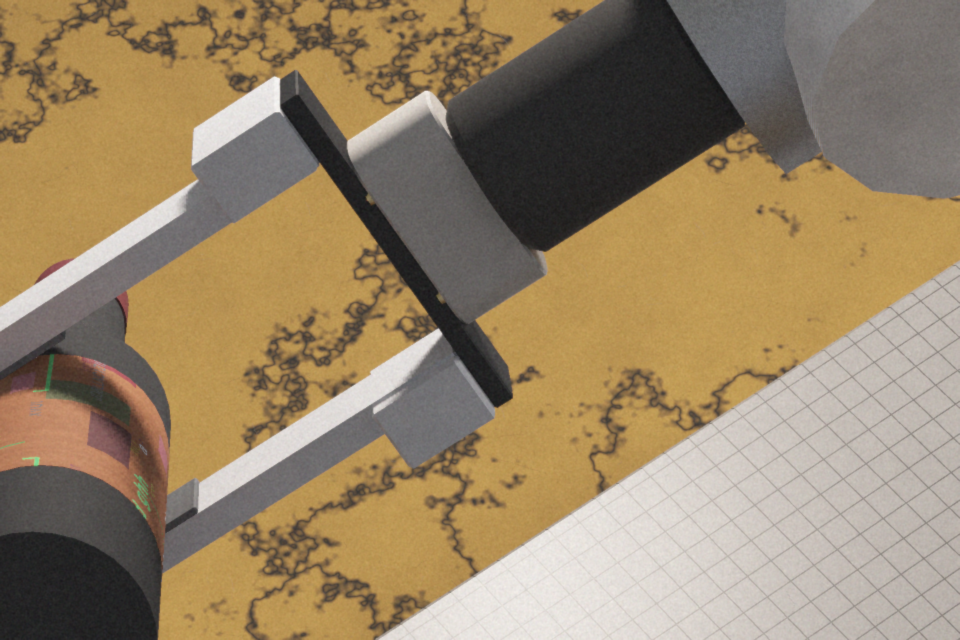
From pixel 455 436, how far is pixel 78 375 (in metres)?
0.10

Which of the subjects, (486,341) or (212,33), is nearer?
(486,341)

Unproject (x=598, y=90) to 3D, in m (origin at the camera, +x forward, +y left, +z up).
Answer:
(0.935, -0.031, 0.060)

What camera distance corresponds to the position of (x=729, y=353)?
90.44 inches

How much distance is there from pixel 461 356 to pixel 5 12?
5.111 feet

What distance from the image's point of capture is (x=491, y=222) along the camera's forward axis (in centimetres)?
95.6

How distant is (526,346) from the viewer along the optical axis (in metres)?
2.30

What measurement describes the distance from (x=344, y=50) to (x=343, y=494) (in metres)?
0.37

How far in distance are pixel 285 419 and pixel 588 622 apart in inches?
35.29

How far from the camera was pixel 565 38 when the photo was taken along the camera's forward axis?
3.104 ft

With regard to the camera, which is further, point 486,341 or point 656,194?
point 656,194

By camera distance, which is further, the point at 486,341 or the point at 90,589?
the point at 486,341

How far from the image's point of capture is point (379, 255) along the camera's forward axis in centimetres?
234.7

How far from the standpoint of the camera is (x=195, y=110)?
7.952 ft

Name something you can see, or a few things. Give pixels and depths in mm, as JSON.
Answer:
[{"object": "bottle", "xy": [83, 487], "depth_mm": 898}]

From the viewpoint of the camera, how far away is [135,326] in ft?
7.59

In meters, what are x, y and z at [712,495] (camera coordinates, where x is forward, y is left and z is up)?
(1.424, -0.092, -0.069)

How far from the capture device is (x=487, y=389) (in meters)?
0.97
